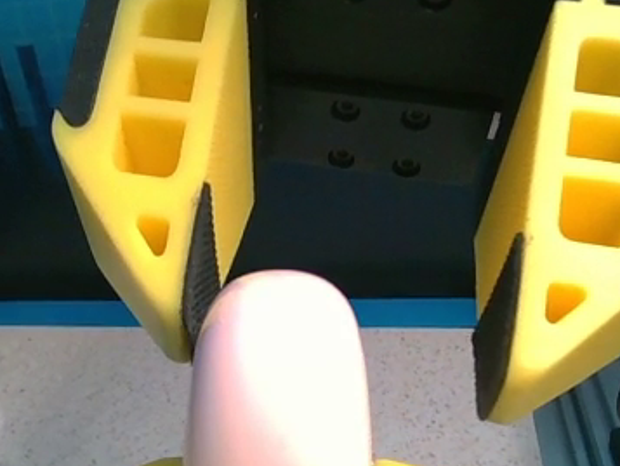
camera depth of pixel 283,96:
154 mm
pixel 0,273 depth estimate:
817 mm
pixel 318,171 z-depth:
693 mm
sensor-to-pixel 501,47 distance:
138 mm
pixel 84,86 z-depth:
103 mm
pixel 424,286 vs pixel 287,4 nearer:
Pixel 287,4
